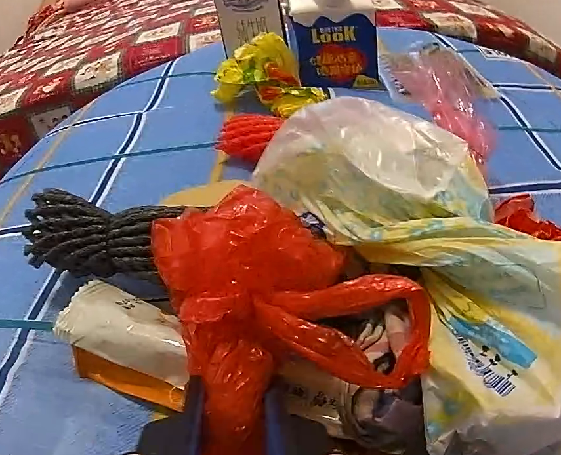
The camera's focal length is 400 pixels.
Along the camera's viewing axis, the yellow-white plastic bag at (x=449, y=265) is 107 mm out.
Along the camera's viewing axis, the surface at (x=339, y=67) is 338 mm out.
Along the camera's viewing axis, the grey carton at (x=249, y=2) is 311 mm out.
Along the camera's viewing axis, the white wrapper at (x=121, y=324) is 140 mm out.
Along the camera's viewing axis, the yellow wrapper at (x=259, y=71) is 293 mm out.
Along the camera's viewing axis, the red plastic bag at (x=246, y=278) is 108 mm out.
